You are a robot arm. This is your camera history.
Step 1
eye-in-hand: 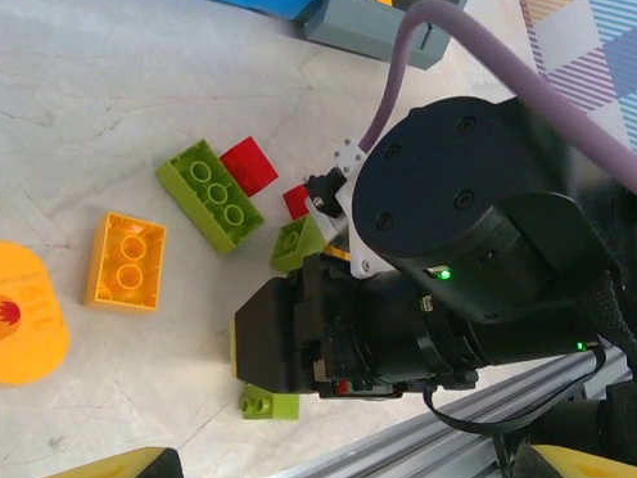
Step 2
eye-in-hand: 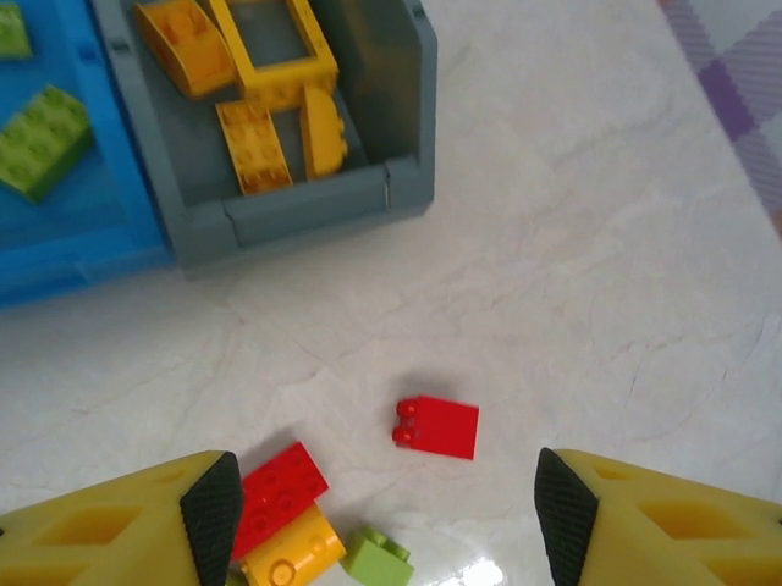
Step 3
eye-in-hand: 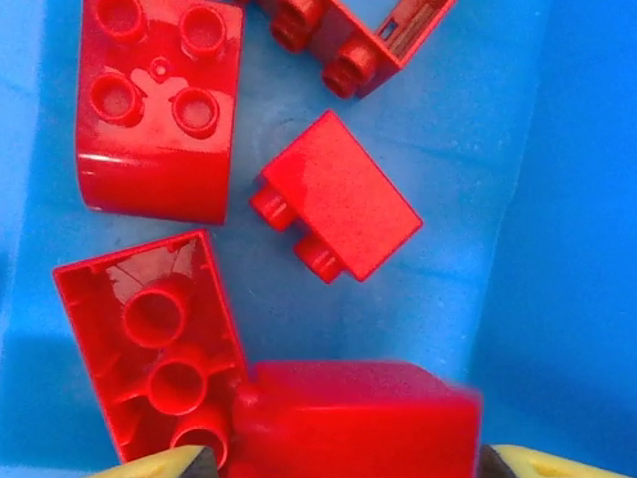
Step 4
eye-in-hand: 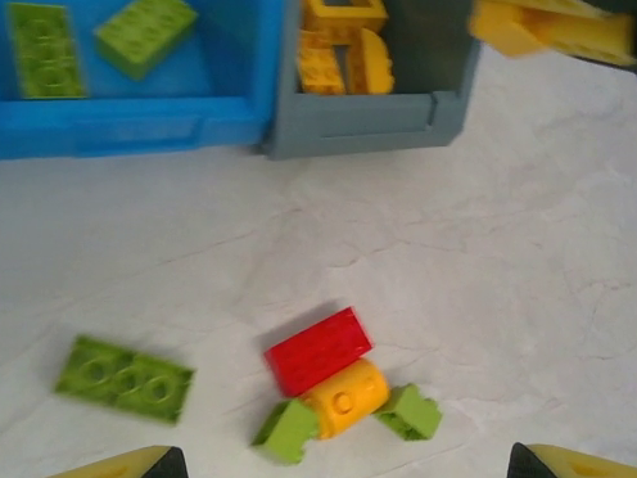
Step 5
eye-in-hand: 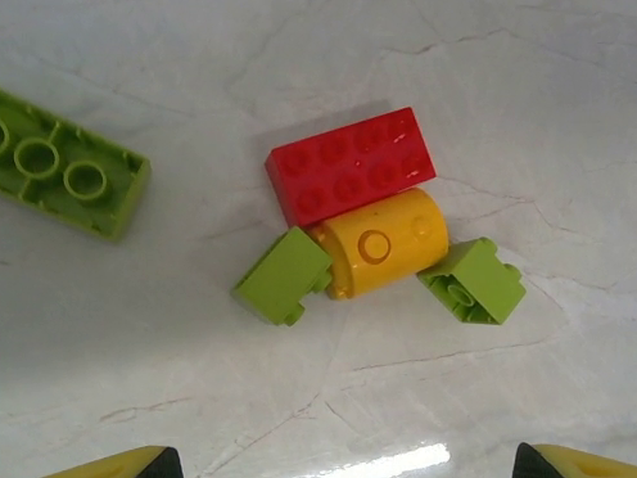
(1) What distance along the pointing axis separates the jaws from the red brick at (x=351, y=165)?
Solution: About 13.3 cm.
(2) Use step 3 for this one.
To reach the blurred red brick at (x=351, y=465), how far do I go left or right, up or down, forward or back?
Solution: 0.1 cm right, 0.3 cm up and 0.1 cm back.
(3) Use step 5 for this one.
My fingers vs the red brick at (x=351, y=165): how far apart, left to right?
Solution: 0.3 cm right.
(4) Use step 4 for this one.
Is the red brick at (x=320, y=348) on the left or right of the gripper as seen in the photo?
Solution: Left.
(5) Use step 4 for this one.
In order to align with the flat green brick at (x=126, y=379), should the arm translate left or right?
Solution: Left.
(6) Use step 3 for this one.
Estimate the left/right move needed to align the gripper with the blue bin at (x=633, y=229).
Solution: 5.8 cm right.
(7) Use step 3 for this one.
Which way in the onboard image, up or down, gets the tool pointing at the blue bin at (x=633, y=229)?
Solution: Up.
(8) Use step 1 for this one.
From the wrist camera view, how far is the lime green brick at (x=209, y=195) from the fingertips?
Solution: About 24.0 cm.
